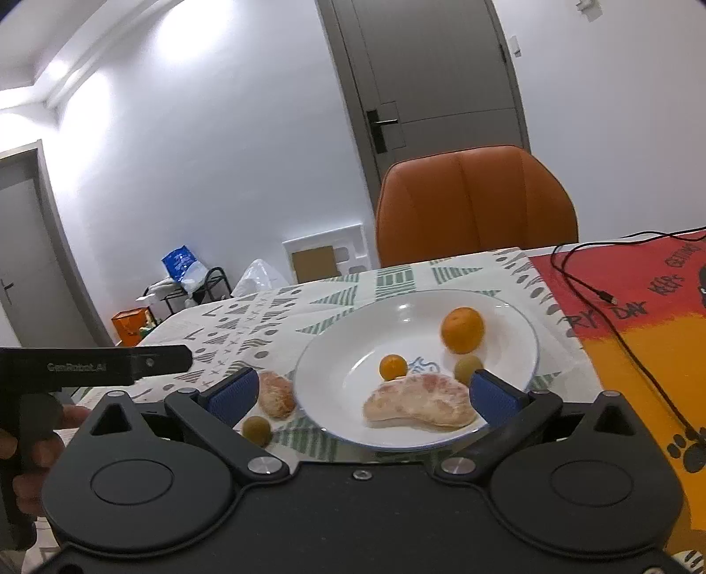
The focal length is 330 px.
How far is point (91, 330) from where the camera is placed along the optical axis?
2089 millimetres

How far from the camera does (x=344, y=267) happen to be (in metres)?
1.826

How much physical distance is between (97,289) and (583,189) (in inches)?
130.61

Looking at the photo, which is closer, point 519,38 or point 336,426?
point 336,426

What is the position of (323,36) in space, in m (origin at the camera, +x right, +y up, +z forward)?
(-0.203, 1.319, 1.320)

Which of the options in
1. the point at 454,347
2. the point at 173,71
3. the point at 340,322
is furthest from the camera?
the point at 173,71

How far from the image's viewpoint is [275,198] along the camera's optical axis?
5.704 feet

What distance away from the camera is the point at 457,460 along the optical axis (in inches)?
2.27

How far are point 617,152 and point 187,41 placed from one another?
7.302 ft

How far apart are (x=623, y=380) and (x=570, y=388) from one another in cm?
6.1

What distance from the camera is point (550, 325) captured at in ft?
0.903

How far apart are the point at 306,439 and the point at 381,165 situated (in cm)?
155.9

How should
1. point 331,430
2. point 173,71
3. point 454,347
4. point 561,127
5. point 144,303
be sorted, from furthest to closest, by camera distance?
point 144,303 > point 173,71 > point 561,127 > point 454,347 > point 331,430

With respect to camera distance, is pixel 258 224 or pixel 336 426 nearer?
pixel 336 426

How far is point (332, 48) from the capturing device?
4.426 feet

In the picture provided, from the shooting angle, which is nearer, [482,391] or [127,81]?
[482,391]

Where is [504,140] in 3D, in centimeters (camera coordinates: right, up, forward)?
(72.2, 77.1, 144.8)

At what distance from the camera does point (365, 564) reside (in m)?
0.034

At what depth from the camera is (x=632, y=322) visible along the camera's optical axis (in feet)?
0.857

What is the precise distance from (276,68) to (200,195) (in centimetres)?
87.4

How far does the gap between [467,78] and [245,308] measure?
60.55 inches

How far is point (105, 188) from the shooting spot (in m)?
1.796

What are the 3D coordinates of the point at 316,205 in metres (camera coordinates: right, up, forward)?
(-0.252, 0.464, 1.729)
